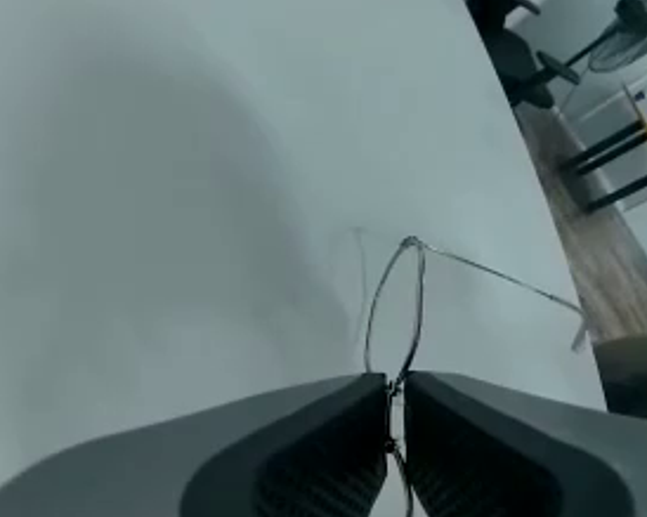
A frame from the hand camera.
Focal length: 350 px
The distance between the lens and point 511,402 is 79 millimeters.
The picture puts point 369,138 at a depth of 199 millimeters.
A straight line from point 230,319 to point 190,305 would be 15 millimeters long.
Point 485,74 lies at roughly 322 millimeters from the camera.
